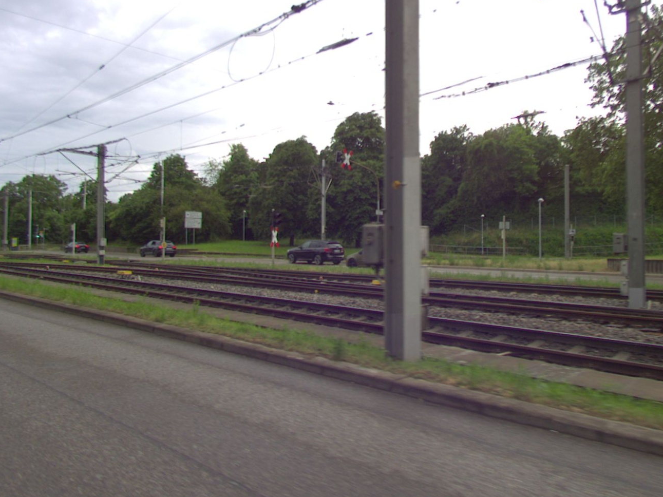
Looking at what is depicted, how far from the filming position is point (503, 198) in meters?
59.3

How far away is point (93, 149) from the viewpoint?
29.6m

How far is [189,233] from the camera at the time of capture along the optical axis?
6186 centimetres

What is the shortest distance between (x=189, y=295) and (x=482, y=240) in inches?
1765

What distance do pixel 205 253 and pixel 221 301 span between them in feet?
134

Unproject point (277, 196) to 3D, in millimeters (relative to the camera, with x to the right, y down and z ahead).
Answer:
(-5811, -5547, 56082)

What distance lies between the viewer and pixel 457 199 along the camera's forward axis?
61.9 metres

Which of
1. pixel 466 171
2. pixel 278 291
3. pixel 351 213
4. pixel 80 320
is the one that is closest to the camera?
pixel 80 320

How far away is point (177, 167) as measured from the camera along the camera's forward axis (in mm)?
79536

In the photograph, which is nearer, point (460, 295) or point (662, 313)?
point (662, 313)

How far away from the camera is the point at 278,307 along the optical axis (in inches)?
524

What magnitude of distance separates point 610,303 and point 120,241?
70.0 metres

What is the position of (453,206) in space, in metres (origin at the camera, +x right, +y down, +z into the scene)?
(14.16, -4.79, 58.38)

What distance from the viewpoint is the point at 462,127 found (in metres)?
63.1

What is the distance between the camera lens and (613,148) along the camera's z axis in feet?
108

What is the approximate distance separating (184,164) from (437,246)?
43150 mm

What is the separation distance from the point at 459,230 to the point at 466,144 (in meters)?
11.3

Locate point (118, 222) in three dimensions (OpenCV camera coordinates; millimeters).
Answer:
(-26577, -3315, 66411)

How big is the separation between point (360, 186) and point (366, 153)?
585cm

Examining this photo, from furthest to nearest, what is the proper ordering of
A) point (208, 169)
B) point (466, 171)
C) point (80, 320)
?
1. point (208, 169)
2. point (466, 171)
3. point (80, 320)

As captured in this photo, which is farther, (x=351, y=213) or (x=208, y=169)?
(x=208, y=169)

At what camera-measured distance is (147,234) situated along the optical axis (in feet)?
210

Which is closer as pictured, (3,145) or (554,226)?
(3,145)
